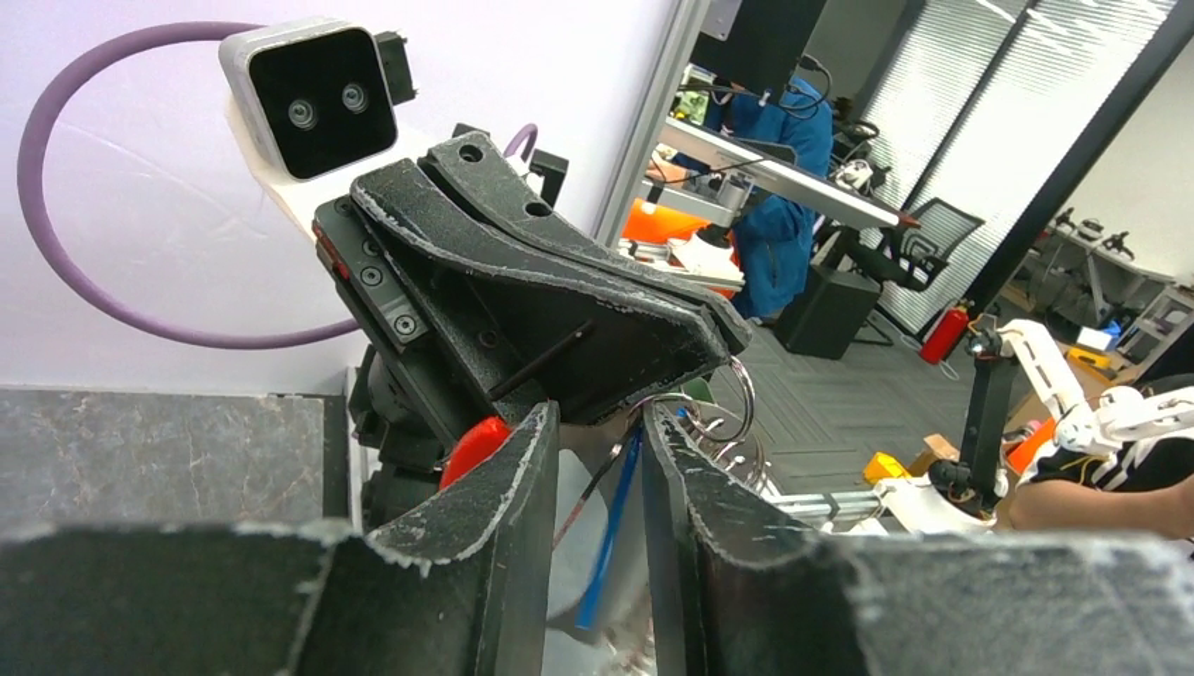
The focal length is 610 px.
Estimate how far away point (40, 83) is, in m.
0.532
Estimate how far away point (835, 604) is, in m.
0.035
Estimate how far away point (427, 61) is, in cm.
62.6
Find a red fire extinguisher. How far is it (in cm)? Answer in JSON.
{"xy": [942, 338], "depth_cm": 376.3}
